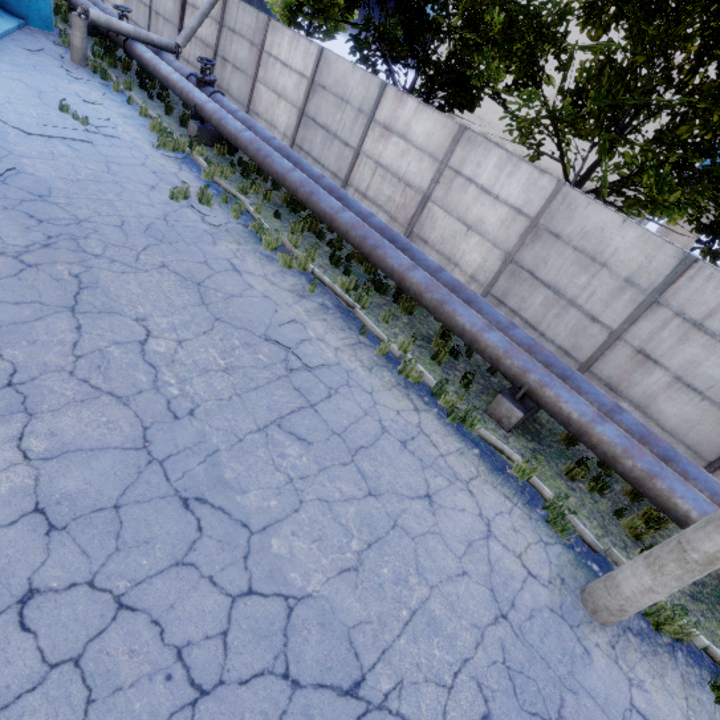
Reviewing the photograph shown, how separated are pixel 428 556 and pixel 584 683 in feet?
6.78

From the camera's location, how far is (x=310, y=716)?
3400mm

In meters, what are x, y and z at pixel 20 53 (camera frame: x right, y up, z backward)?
(-10.49, 9.43, -12.75)

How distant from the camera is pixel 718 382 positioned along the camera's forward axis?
8.29 m

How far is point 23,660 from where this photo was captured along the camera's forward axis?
9.46 feet

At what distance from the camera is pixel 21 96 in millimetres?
10388

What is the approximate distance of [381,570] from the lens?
470 cm

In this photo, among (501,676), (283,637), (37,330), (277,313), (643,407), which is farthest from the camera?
(643,407)

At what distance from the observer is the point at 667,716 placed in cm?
488

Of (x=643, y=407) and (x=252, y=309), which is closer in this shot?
(x=252, y=309)

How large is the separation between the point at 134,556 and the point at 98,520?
494 mm

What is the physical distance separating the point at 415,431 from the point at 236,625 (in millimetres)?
3959

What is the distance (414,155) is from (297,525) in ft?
34.1

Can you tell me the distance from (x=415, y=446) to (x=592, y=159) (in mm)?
79501

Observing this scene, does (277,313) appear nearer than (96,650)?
No

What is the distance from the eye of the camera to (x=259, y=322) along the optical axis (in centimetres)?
731

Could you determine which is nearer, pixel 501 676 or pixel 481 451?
pixel 501 676

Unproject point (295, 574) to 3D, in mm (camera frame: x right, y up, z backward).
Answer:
(-671, -2189, -4234)

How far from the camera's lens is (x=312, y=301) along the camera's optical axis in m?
8.67

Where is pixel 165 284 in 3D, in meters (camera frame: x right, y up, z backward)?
(-3.29, 1.27, -7.00)

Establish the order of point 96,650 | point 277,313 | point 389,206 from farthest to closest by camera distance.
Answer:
point 389,206
point 277,313
point 96,650

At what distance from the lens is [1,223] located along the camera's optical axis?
6399mm

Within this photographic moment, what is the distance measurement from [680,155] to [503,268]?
394cm
